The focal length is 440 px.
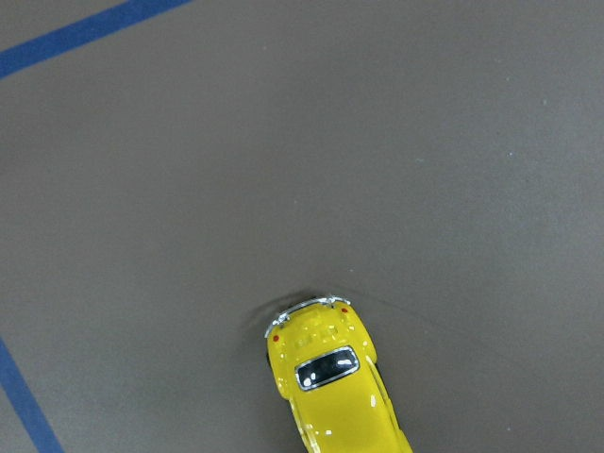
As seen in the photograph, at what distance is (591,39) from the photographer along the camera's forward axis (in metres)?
0.21

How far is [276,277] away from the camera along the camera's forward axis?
209mm

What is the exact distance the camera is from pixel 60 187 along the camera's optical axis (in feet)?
0.65

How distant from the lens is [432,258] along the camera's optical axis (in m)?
0.21

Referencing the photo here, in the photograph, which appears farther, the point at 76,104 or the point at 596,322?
the point at 596,322

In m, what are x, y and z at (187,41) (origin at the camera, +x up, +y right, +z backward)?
(0.083, -0.052, -0.196)

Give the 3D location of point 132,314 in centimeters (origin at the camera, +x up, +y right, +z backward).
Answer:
(-4.2, -8.0, -20.5)

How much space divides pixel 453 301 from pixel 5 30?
0.24m

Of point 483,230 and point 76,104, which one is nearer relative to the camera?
point 76,104

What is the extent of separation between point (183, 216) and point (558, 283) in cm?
18.9

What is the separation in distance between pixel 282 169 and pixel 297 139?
0.02 metres

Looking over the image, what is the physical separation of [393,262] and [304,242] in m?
0.04

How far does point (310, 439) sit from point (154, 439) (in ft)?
0.27

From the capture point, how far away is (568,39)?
0.21 meters

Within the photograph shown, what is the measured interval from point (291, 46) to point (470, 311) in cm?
15.5

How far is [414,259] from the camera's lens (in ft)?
0.70

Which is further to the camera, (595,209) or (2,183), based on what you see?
(595,209)

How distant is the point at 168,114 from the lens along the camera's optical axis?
0.20 metres

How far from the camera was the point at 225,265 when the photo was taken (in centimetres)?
20.6

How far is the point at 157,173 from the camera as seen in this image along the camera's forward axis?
0.20 meters

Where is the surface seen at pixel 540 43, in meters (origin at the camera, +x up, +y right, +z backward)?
(0.087, 0.115, -0.209)
